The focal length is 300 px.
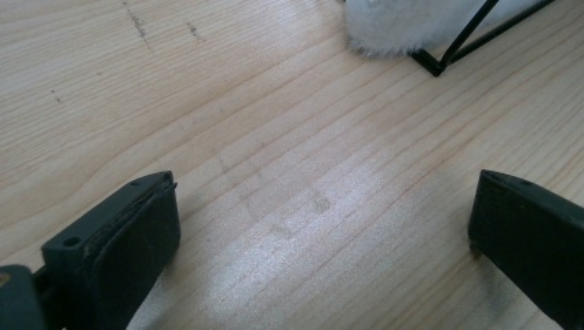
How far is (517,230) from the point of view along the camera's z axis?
70 millimetres

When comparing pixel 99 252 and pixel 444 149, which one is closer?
pixel 99 252

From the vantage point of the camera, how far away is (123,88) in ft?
0.413

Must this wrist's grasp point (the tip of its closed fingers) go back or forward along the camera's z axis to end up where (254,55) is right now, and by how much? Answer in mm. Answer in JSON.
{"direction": "forward", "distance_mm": 19}

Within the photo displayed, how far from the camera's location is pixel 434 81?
125mm

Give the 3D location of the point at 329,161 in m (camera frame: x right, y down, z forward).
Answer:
(0.014, -0.001, 0.109)

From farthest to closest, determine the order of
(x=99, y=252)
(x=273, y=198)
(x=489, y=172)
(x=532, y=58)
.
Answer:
(x=532, y=58), (x=273, y=198), (x=489, y=172), (x=99, y=252)

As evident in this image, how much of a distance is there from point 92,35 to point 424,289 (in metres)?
0.174

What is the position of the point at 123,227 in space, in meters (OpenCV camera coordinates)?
(-0.035, 0.013, 0.062)

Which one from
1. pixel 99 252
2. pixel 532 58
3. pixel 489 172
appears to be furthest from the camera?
pixel 532 58

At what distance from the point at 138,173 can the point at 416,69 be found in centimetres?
12.0

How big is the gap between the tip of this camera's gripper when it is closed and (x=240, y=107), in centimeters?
4.4

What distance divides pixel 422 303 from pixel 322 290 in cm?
3.0

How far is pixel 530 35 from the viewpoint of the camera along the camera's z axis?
0.136 meters

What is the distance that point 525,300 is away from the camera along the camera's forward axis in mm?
88

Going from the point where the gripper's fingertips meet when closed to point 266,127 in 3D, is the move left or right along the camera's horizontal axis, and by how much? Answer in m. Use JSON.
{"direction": "left", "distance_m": 0.020}

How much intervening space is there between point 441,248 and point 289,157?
2.32 inches

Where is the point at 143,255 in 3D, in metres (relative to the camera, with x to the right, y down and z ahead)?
(-0.035, 0.021, 0.069)

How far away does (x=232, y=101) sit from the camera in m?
0.122

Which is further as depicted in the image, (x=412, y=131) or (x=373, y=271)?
(x=412, y=131)

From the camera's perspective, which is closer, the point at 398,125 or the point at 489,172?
the point at 489,172

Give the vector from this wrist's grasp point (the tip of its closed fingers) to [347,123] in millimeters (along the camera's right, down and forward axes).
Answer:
(12, -24, 3)

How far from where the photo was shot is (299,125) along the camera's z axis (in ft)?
0.381

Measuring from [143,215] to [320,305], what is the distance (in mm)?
56

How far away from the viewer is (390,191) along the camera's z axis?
0.104 m

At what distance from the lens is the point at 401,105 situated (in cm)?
12.0

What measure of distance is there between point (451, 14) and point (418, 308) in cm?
11.3
